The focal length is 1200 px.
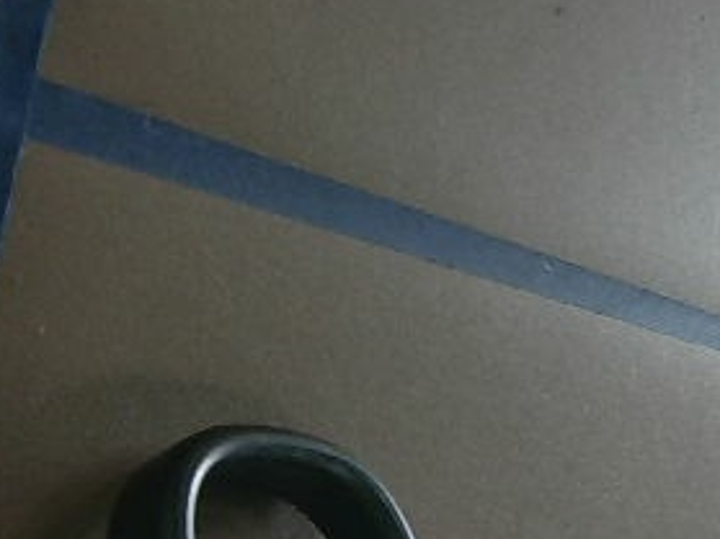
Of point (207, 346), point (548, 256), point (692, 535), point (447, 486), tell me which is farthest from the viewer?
point (692, 535)

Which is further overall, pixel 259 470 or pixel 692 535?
pixel 692 535

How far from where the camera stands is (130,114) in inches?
8.04

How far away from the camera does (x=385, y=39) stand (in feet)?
0.81

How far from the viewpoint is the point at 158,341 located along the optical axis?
0.21 m

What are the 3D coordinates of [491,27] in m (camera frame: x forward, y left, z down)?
(0.271, -0.030, -0.056)

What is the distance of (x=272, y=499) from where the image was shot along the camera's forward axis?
22.6 centimetres

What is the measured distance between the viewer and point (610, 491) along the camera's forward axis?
12.04 inches

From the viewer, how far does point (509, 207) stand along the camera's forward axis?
276 mm

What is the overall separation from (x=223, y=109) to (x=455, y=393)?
8.5 centimetres

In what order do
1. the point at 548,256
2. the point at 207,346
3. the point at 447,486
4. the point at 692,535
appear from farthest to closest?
the point at 692,535
the point at 548,256
the point at 447,486
the point at 207,346

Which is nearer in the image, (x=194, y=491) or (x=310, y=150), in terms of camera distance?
(x=194, y=491)

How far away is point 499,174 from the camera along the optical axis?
273 mm

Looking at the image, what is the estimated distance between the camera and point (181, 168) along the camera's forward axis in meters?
0.21

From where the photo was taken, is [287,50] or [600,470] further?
[600,470]

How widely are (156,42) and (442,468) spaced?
4.36 inches

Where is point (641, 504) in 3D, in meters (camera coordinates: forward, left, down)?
(0.317, -0.075, 0.063)

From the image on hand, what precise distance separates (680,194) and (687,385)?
0.05 meters

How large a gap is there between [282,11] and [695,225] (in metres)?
0.16

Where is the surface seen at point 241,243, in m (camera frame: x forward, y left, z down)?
(0.221, 0.021, -0.005)

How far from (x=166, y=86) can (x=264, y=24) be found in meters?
0.03

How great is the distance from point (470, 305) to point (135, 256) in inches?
3.45

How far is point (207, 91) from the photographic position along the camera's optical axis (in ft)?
0.71
